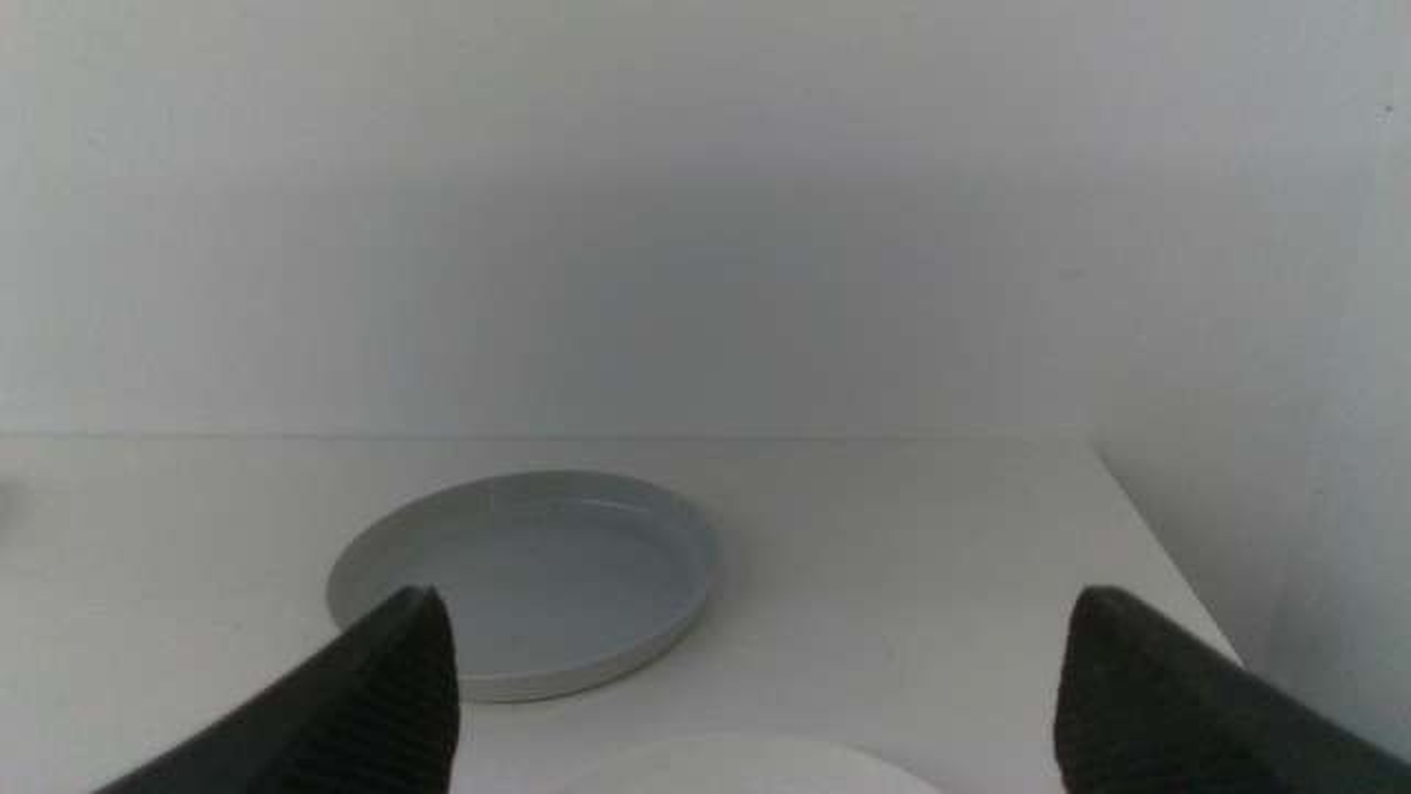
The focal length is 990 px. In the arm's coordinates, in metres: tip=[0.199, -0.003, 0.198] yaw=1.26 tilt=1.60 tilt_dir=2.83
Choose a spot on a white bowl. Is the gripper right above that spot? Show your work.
White bowl: pixel (750, 764)
Spot straight below the gripper: below the picture
Error right in the picture ≈ 0.005 m
Error up in the picture ≈ 0.206 m
Picture right, in the arm's axes = (cos(yaw), sin(yaw)) = (cos(1.26), sin(1.26)) = (0.306, 0.952)
Picture up, in the arm's axes = (-sin(yaw), cos(yaw)) = (-0.952, 0.306)
Move = error right × picture right + error up × picture up = 0.005 × (0.306, 0.952) + 0.206 × (-0.952, 0.306) = (-0.195, 0.068) m
Target = tip + move = (0.199, -0.003) + (-0.195, 0.068) = (0.004, 0.065) m
Length of the move = √((-0.195)² + 0.068²) = 0.207 m
Lined up (within 0.02 m)? 0.207 ≥ 0.02, so no
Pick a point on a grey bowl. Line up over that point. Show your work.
Grey bowl: pixel (525, 583)
Spot straight below the gripper: below the picture
Error right in the picture ≈ -0.103 m
Error up in the picture ≈ 0.346 m
Picture right, in the arm's axes = (cos(yaw), sin(yaw)) = (cos(1.26), sin(1.26)) = (0.306, 0.952)
Picture up, in the arm's axes = (-sin(yaw), cos(yaw)) = (-0.952, 0.306)
Move = error right × picture right + error up × picture up = -0.103 × (0.306, 0.952) + 0.346 × (-0.952, 0.306) = (-0.361, 0.008) m
Target = tip + move = (0.199, -0.003) + (-0.361, 0.008) = (-0.162, 0.005) m
Length of the move = √((-0.361)² + 0.008²) = 0.361 m
Already lined up (within 0.02 m)? 0.361 ≥ 0.02, so no
